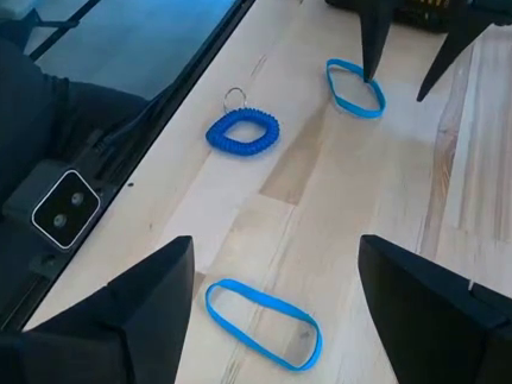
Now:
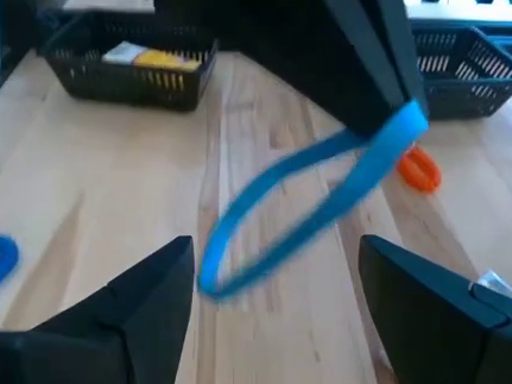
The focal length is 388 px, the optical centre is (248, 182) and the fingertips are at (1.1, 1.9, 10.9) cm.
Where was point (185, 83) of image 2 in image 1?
[451, 0]
